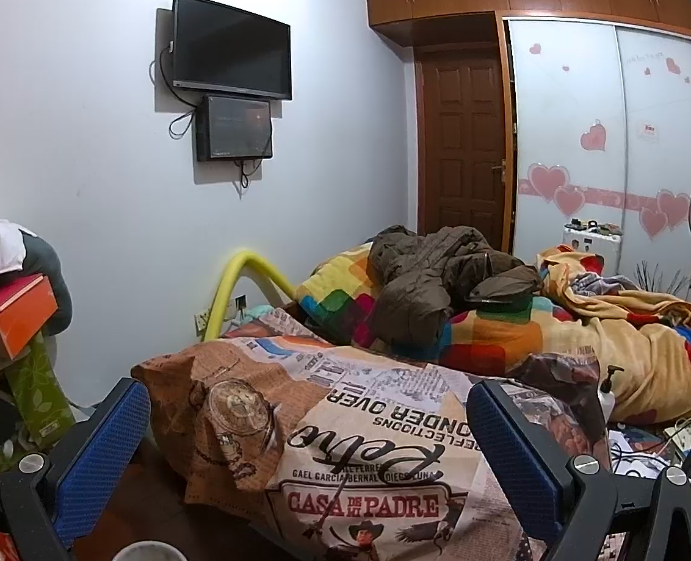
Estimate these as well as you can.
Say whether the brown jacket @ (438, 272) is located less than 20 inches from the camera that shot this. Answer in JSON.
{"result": false}
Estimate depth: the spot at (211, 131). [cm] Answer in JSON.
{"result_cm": 139.3}
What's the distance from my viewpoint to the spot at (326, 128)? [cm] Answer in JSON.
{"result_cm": 217.7}
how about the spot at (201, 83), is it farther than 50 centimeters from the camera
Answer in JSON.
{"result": true}
